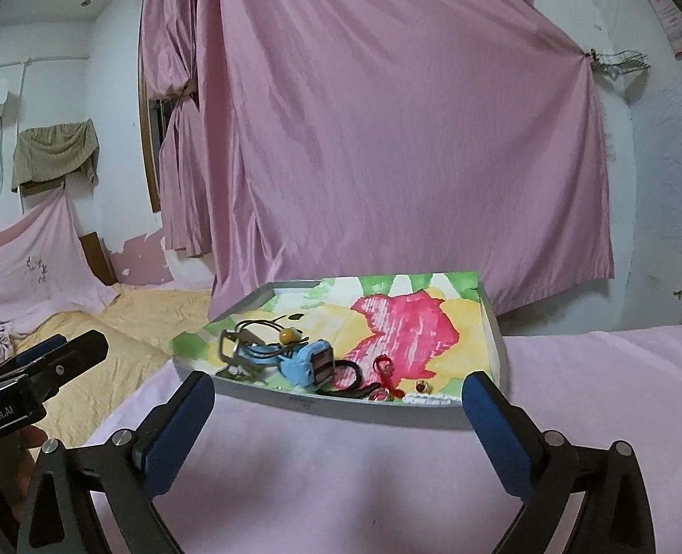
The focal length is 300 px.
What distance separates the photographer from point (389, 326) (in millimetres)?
373

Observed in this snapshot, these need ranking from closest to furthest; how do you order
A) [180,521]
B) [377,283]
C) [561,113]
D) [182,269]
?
[180,521] < [377,283] < [561,113] < [182,269]

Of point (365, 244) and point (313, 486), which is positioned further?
point (365, 244)

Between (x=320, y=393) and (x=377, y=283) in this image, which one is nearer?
(x=320, y=393)

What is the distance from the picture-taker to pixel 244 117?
0.985m

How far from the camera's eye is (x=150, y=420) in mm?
68

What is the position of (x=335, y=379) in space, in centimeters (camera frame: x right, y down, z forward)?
(-0.5, 10.3, 28.6)

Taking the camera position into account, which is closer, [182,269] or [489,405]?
[489,405]

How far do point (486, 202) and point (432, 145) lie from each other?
10.39 inches

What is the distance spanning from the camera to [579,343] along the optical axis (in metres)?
0.258

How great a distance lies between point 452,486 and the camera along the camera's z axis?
0.155 meters

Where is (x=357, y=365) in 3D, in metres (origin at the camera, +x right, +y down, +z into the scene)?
(0.017, 0.091, 0.296)

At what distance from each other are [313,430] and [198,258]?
161.4 cm

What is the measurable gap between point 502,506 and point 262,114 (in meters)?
1.211

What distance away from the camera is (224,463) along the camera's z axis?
19.4 centimetres

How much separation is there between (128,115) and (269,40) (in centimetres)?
132.2

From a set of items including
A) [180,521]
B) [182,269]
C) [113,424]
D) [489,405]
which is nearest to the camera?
[489,405]

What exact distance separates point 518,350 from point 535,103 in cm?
94.6

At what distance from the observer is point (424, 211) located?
38.42 inches

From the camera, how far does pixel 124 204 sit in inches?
67.76

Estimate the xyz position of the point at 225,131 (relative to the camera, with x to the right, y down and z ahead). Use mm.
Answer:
(-469, -603, 1053)

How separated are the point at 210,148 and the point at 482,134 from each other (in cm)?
101.4

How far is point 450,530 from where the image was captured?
0.404ft
